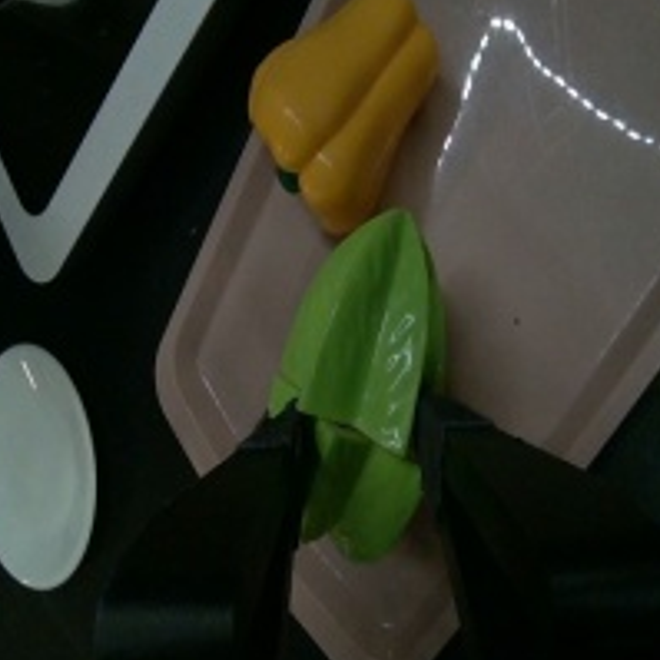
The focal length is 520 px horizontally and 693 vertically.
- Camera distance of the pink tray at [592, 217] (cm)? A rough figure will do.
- 17 centimeters.
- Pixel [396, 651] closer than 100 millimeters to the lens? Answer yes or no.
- No.
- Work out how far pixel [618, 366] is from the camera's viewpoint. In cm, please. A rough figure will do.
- 16 centimeters.
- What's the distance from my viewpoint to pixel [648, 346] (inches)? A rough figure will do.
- 6 inches.
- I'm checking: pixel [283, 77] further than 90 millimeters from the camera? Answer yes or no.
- Yes.
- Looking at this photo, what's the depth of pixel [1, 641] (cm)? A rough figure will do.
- 32 centimeters.
